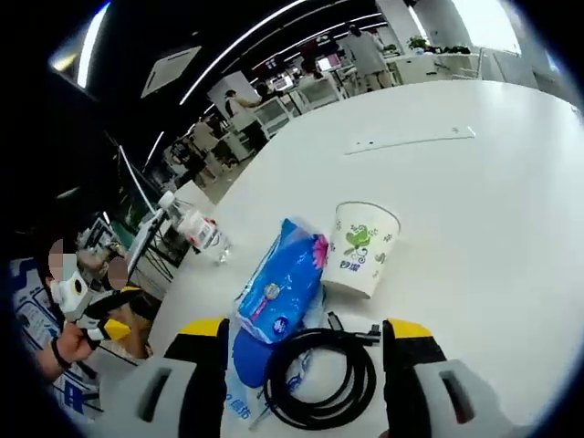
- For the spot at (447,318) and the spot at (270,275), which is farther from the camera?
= spot at (270,275)
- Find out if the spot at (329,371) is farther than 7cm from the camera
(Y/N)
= Y
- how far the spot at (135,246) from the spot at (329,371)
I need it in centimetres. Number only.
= 61.4
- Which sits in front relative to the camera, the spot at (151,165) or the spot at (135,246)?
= spot at (135,246)
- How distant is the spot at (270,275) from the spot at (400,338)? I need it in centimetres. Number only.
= 16.8
